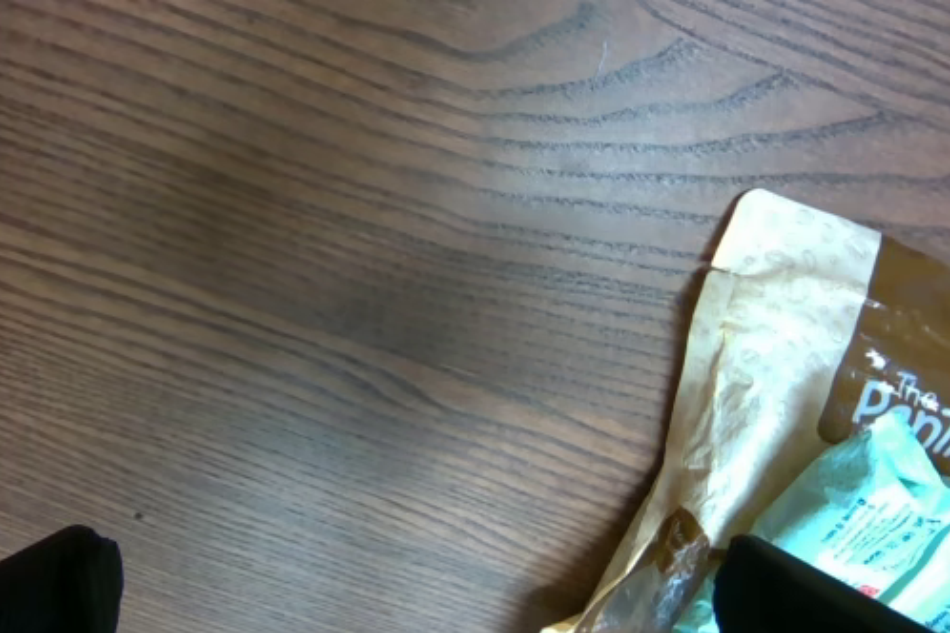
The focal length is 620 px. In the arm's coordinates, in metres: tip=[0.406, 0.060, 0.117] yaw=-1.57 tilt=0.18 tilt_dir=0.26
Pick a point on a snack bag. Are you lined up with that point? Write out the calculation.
Snack bag: at (849, 332)
Where the gripper would land: (422, 344)
Gap right in the image ≈ 0.132 m
Gap up in the image ≈ 0.012 m
Image right, in the arm's axes = (cos(yaw), sin(yaw)) = (cos(-1.57), sin(-1.57)) = (0.001, -1.000)
Image up, in the arm's axes = (-sin(yaw), cos(yaw)) = (1.000, 0.001)
Move = gap right × image right + gap up × image up = 0.132 × (0.001, -1.000) + 0.012 × (1.000, 0.001) = (0.012, -0.132) m
Target = tip + move = (0.406, 0.060) + (0.012, -0.132) = (0.418, -0.072) m
Distance to move = √(0.012² + (-0.132)²) = 0.133 m
Lined up (within 0.02 m)? 0.133 ≥ 0.02, so no
